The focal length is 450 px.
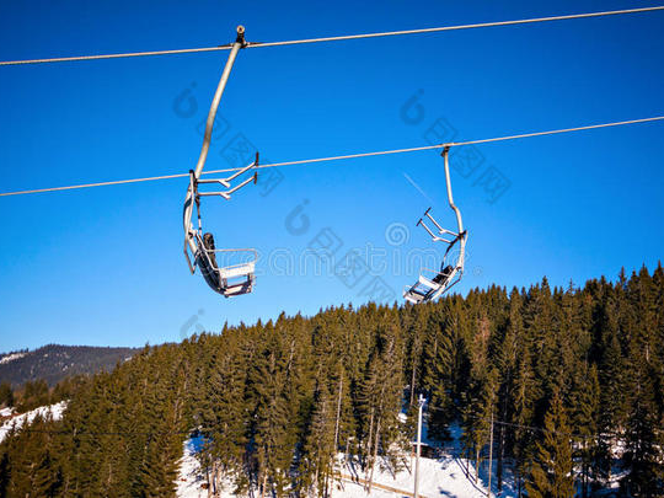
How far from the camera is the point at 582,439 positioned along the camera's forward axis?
127ft

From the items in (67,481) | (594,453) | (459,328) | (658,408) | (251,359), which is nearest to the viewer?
(658,408)

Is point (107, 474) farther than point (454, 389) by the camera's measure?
No

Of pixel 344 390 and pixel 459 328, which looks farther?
pixel 459 328

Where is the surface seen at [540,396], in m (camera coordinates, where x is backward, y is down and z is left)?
(-46.56, 15.43, -21.71)

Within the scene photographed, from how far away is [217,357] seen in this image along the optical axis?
6937cm

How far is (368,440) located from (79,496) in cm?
3180

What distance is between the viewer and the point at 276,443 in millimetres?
44351

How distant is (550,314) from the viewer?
7409 cm

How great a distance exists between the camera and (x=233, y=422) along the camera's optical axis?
1876 inches

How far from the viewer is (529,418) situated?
4582 centimetres

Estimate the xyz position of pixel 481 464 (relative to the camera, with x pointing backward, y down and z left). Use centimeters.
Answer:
(-5287, 2549, -1765)

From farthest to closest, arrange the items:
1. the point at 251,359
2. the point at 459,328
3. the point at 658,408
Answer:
the point at 459,328 → the point at 251,359 → the point at 658,408

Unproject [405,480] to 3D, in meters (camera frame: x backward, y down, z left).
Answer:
(-52.00, 26.88, -8.49)

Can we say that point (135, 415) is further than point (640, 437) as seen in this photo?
Yes

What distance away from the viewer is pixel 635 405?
40244 mm

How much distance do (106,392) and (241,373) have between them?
20768mm

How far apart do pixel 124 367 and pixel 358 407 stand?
156ft

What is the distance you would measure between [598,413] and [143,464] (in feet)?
141

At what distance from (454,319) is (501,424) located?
26.1m

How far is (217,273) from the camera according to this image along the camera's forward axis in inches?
414

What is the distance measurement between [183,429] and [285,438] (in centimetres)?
1041

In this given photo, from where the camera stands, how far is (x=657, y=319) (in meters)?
68.6
